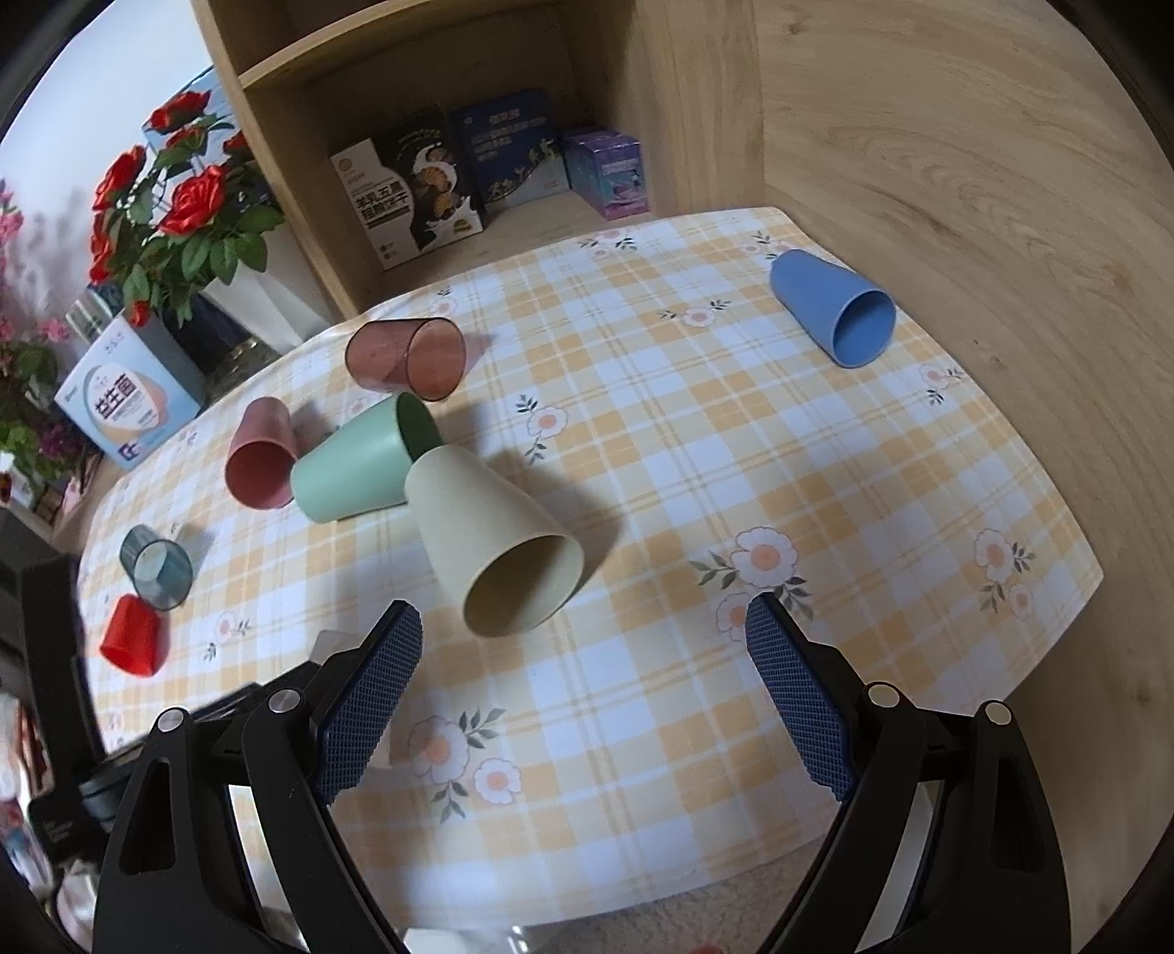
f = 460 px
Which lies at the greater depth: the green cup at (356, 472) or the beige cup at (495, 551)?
The green cup.

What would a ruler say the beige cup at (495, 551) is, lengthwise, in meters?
0.12 m.

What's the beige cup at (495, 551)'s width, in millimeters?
62 mm.

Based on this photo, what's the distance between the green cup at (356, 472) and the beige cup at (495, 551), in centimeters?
14 cm.

